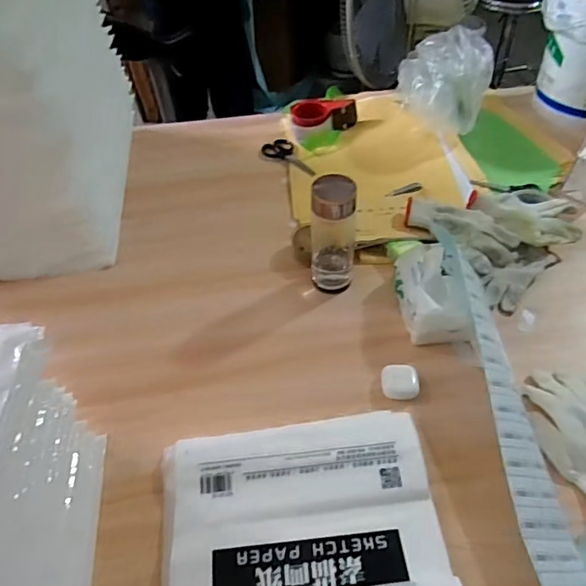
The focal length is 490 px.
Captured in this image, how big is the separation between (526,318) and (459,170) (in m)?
0.327

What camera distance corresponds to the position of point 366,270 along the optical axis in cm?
81.8

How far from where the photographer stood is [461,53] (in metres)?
0.907

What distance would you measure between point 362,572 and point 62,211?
0.668m

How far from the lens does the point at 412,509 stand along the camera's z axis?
0.550 meters

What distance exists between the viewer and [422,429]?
629 millimetres

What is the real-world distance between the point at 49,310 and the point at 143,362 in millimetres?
166

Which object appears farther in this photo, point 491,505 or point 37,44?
point 37,44

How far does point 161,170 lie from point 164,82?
1054 mm

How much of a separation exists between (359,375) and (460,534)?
0.231 m

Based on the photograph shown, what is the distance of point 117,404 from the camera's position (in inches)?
26.40

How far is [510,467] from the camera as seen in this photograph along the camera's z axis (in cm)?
55.2

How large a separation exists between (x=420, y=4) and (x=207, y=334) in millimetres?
887

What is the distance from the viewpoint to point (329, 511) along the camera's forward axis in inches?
21.67

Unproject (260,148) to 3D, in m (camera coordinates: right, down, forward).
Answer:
(-0.069, -0.308, 1.051)

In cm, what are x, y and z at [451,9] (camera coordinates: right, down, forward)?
(34.9, -62.3, 108.1)

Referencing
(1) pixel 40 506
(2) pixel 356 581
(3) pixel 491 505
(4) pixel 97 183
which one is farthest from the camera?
(4) pixel 97 183

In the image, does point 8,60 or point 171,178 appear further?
point 171,178

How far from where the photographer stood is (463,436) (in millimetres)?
616

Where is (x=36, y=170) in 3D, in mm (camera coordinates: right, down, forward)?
(-379, -180, 729)

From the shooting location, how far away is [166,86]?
1895 millimetres

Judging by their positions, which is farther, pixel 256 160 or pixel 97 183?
pixel 256 160

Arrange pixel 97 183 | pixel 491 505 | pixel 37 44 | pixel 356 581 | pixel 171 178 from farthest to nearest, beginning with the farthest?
pixel 171 178
pixel 97 183
pixel 37 44
pixel 491 505
pixel 356 581
